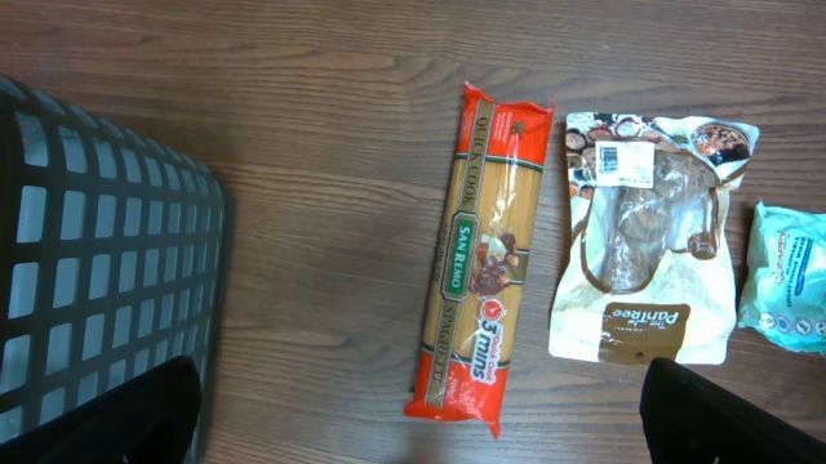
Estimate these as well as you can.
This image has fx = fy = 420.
(1) Determine the left-right offset of the red-and-orange spaghetti pack from the fingertips. Report lengths in centimeters.
Solution: 6.2 cm right, roughly.
(2) The small teal packet: left or right of the hand?
Solution: For the small teal packet, it's right.
(3) What is the remaining forward travel for the fingers to reach the small teal packet? Report lengths in centimeters.
Solution: 22.8 cm along the approach axis.
